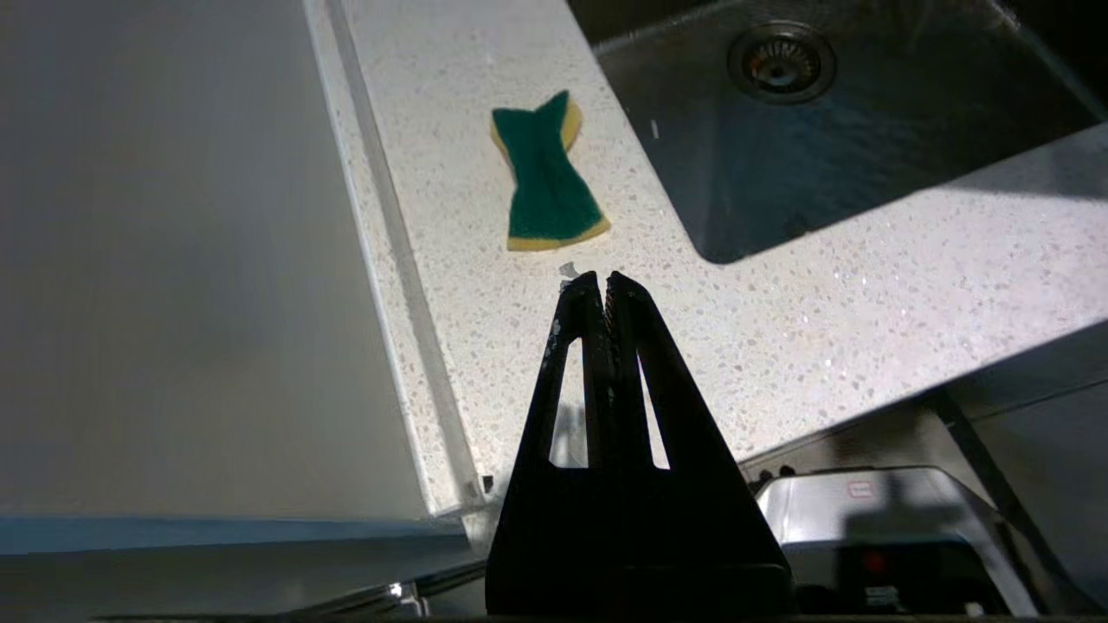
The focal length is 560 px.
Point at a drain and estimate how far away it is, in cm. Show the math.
Pixel: (779, 57)
Edge pixels: (727, 63), (835, 63)
Size in the image = 835 − 727 = 108 px
True size ≈ 11.6 cm
Distance from the camera = focal length × true size / size in the image = 560 × 11.6 / 108 = 60.1 cm
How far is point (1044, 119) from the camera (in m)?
0.55
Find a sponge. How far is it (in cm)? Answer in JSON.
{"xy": [556, 219], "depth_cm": 33.5}
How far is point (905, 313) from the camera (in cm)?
29.5
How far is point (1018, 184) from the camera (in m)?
0.31
